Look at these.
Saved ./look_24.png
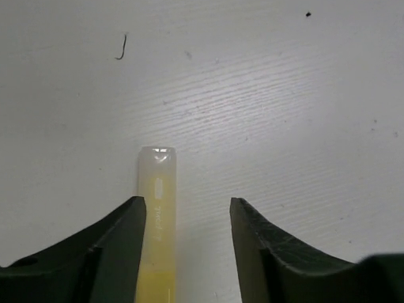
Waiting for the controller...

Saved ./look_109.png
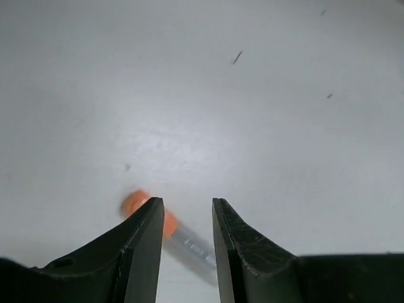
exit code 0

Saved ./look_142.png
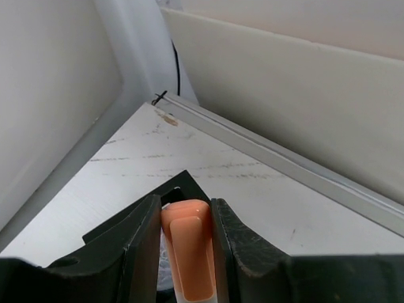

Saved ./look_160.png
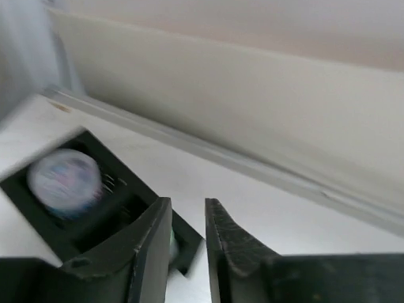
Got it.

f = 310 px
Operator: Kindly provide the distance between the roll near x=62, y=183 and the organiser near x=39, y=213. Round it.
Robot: 3 cm
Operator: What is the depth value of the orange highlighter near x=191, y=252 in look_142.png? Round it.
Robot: 13 cm
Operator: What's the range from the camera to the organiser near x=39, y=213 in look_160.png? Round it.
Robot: 28 cm
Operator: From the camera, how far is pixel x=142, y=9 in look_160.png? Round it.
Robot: 43 cm
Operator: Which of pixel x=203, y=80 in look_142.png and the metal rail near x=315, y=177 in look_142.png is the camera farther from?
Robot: pixel x=203, y=80 in look_142.png
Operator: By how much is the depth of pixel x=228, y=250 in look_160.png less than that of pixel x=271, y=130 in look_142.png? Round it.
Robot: 40 cm
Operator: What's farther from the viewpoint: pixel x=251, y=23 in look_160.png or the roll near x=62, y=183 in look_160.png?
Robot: pixel x=251, y=23 in look_160.png
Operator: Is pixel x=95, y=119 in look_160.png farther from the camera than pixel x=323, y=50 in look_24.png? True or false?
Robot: true
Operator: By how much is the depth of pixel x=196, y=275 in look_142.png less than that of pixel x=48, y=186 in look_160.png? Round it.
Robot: 16 cm
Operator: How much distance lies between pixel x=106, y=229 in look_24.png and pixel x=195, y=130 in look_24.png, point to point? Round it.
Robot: 12 cm
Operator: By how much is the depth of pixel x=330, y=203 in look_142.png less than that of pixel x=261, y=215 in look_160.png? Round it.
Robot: 8 cm
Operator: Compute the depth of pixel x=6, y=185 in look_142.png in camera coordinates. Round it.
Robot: 43 cm
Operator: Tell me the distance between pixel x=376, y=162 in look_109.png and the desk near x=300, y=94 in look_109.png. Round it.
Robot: 15 cm
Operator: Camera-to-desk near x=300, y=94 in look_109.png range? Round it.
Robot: 37 cm
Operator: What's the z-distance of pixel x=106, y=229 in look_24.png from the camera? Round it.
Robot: 10 cm
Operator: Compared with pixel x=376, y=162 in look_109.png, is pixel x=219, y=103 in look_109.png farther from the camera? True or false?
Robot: false
